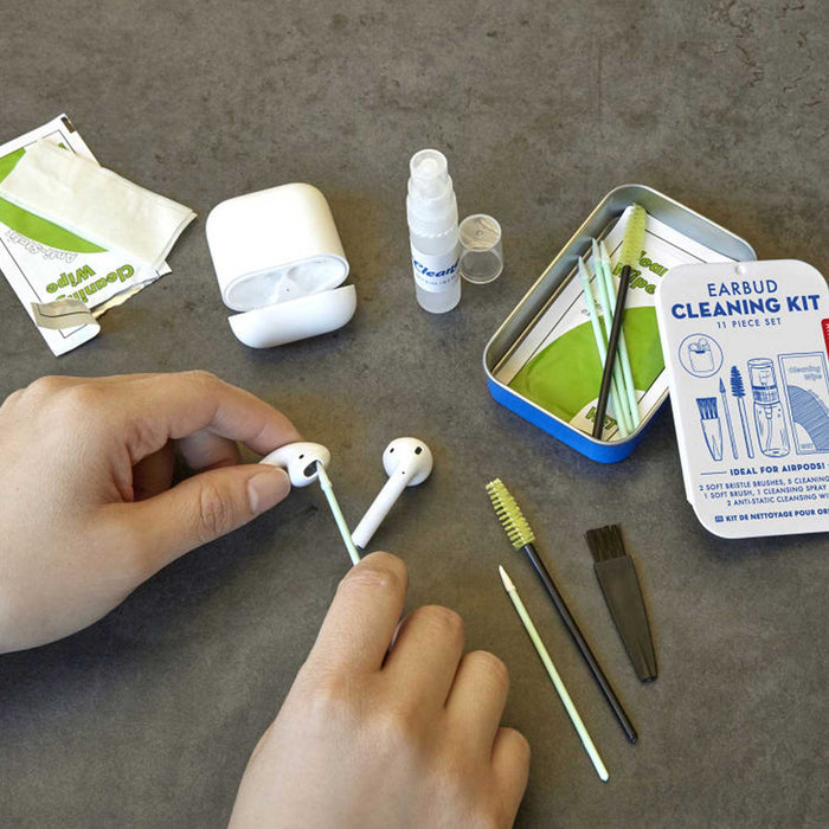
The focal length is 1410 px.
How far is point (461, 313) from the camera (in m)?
0.493
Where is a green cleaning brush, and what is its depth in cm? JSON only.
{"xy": [624, 281], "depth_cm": 47.9}
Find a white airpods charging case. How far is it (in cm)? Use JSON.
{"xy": [280, 265], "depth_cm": 47.3}
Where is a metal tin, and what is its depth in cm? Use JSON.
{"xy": [559, 282], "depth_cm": 48.9}
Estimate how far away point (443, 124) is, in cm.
52.2
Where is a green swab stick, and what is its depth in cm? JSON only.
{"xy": [553, 674], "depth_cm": 44.3}
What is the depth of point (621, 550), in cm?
45.6
